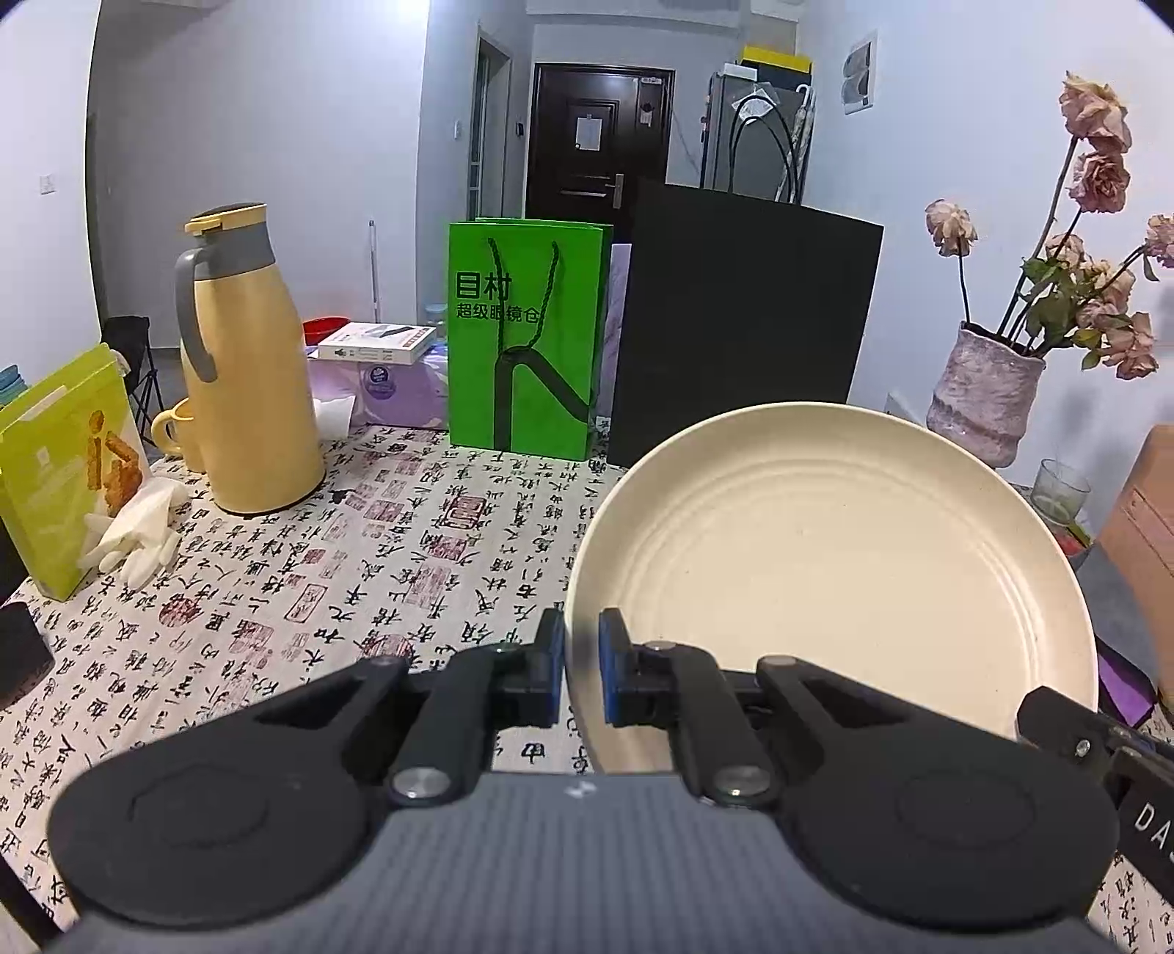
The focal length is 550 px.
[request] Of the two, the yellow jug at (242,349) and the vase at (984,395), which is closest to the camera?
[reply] the yellow jug
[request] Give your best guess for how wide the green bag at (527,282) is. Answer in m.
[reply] 0.184 m
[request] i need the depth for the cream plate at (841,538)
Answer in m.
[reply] 0.207 m
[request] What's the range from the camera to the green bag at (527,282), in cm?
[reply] 57.9 cm
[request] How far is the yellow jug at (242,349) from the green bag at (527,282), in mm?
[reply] 314 mm
